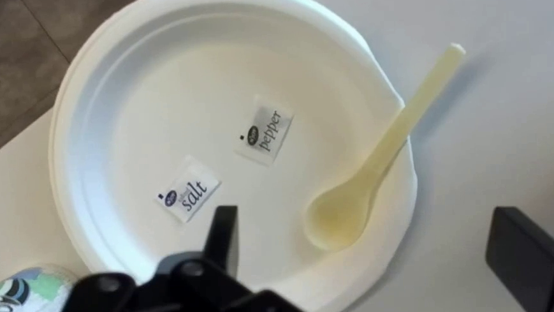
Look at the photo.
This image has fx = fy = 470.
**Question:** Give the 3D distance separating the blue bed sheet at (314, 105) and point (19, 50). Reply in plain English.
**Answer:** I can't find the blue bed sheet in this picture.

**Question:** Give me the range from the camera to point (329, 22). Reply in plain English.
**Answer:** About 0.259 metres.

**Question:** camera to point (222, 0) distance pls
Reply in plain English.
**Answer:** Depth: 0.263 metres.

